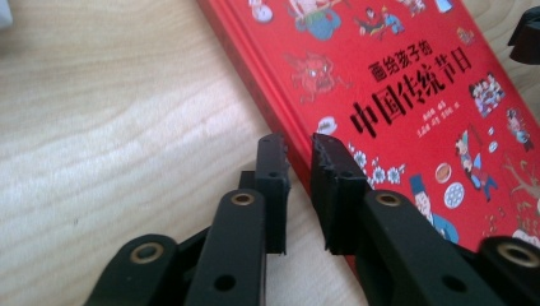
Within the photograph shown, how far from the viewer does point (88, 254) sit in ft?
0.283

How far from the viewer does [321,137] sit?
0.097m

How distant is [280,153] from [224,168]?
1.30 inches

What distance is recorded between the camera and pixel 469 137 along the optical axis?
0.494 ft

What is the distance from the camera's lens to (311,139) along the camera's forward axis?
100 millimetres

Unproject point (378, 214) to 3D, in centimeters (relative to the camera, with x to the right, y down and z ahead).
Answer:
(2.6, 1.5, 6.6)

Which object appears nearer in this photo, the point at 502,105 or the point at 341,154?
the point at 341,154

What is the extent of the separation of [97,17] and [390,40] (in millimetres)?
135

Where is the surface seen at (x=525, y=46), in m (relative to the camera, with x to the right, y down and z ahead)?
(0.159, -0.066, 0.171)

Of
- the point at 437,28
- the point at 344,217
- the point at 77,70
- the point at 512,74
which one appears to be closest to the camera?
the point at 344,217

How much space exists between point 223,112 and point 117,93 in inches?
1.56

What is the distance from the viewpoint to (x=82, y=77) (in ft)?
0.323

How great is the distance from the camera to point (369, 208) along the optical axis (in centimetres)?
6.8

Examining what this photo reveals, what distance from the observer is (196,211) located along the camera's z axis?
0.102 m

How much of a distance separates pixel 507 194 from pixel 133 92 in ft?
0.627

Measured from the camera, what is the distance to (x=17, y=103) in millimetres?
89

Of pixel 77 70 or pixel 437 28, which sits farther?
pixel 437 28
